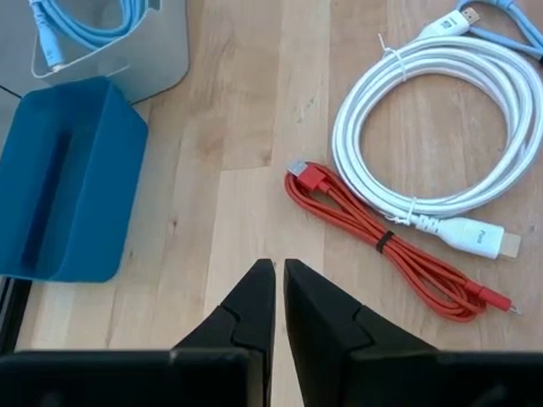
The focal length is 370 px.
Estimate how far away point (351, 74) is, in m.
0.303
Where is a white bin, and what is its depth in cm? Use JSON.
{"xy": [141, 60], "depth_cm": 35.6}
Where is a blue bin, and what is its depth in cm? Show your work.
Location: (49, 237)
Endpoints: (39, 279), (83, 80)
Size in pixels = sqrt((83 - 39)^2 + (279 - 80)^2) = 204 px
Real size ≈ 20.4 cm
Depth = focal length * real size / size in pixels = 370 * 20.4 / 204 = 37.0 cm
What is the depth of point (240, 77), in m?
0.352
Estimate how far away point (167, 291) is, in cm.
31.1
